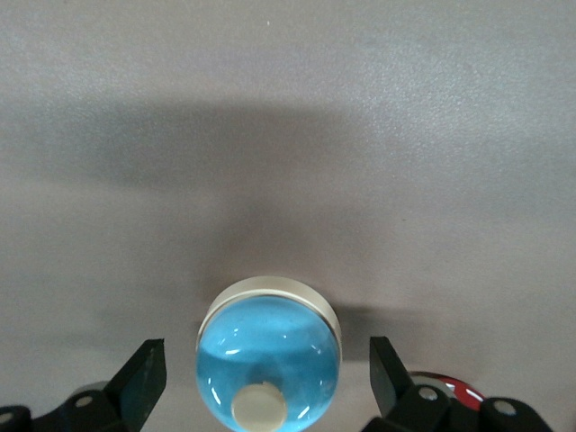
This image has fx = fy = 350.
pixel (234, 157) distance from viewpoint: 0.141 m
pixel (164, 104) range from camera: 0.137 m
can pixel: not in frame
